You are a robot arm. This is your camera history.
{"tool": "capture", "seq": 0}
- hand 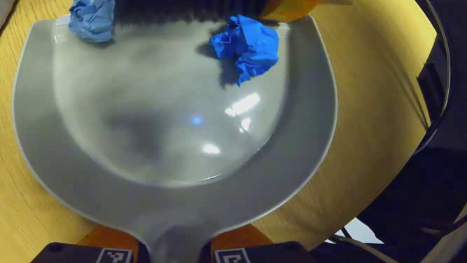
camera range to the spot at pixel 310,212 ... 8.1 inches.
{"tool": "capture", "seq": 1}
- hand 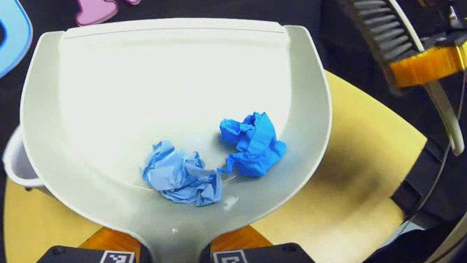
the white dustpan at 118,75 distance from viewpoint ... 5.6 inches.
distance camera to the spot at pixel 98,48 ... 5.3 inches.
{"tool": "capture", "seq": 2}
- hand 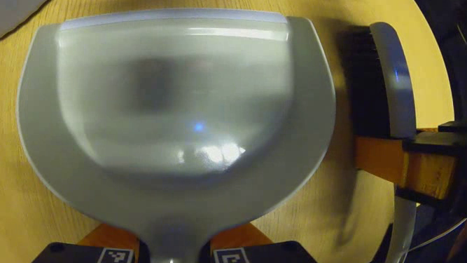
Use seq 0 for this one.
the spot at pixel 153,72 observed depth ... 5.8 inches.
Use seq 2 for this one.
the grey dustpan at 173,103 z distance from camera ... 5.6 inches.
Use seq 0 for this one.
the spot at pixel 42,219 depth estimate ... 5.3 inches.
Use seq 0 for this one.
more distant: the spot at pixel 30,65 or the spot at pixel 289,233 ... The spot at pixel 289,233.
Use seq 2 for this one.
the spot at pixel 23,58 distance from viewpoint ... 4.5 inches.
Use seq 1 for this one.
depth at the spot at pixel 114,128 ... 5.6 inches.
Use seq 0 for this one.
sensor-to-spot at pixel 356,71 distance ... 8.2 inches.
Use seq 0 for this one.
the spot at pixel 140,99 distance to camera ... 5.7 inches.
